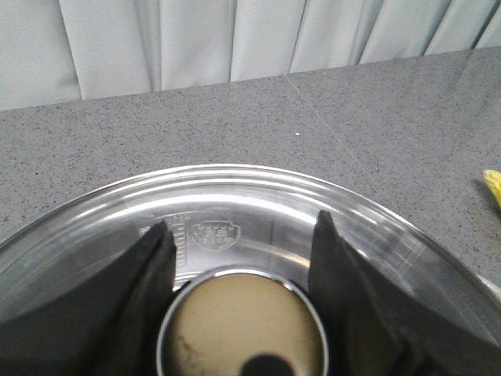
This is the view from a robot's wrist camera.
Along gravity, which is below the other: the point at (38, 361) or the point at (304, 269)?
the point at (304, 269)
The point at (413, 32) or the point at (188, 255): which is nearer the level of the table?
the point at (413, 32)
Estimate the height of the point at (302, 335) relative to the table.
approx. 19.6 cm
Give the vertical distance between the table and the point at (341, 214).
approx. 13.5 cm
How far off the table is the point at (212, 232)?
approx. 11.1 cm
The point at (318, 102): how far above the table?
approx. 0.0 cm
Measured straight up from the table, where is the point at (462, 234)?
approx. 0.0 cm
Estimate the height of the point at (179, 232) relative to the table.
approx. 11.3 cm
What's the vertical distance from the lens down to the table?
approx. 28.6 cm
